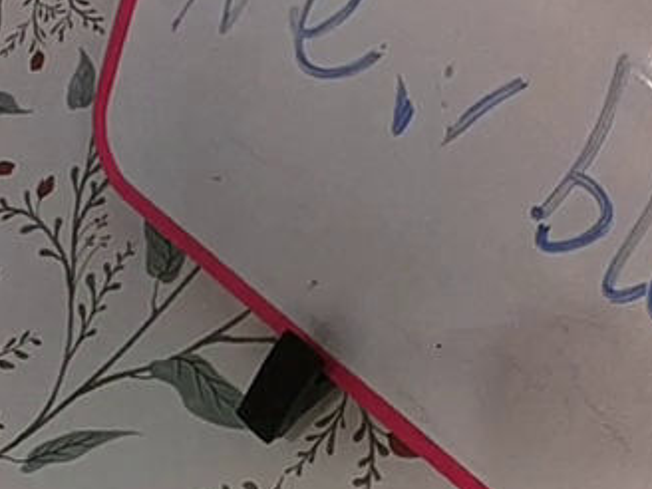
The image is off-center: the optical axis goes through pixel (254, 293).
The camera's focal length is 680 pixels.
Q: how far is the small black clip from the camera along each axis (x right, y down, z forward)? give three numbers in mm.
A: [10, 22, 171]
